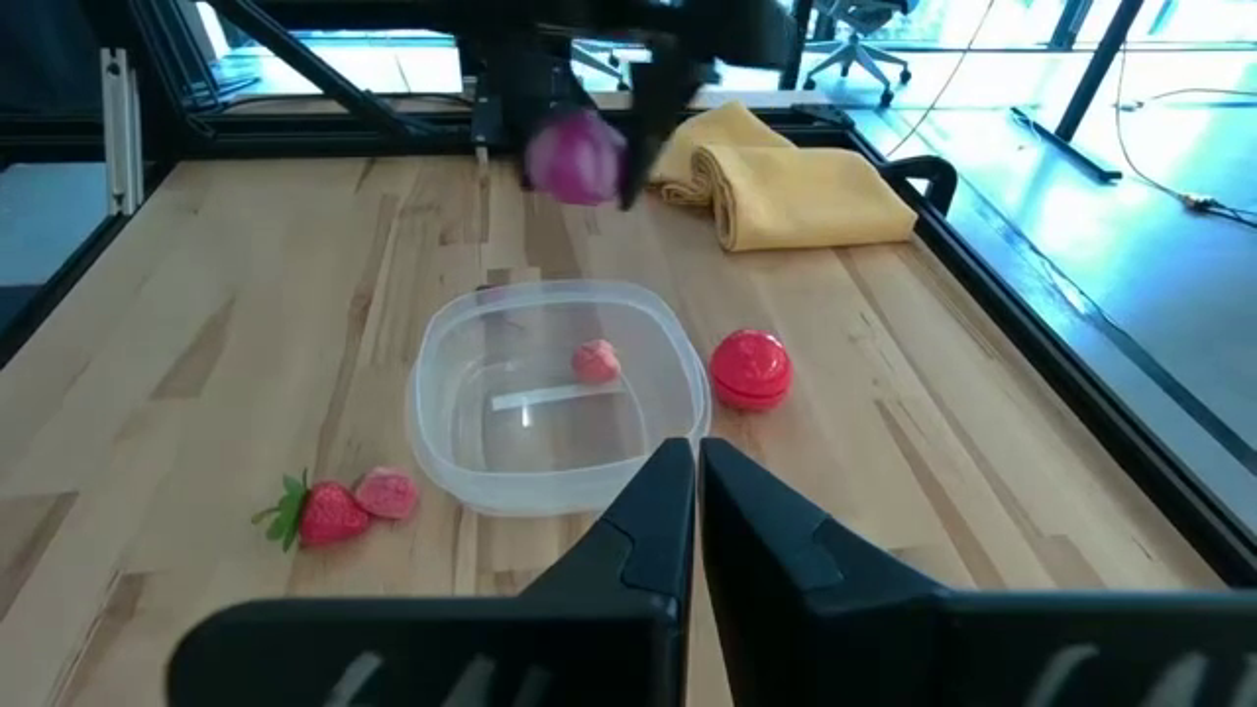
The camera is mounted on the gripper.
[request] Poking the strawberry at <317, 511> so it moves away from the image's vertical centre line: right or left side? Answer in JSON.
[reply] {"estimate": "right"}
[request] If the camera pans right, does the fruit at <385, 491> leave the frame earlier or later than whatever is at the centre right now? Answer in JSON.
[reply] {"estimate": "earlier"}
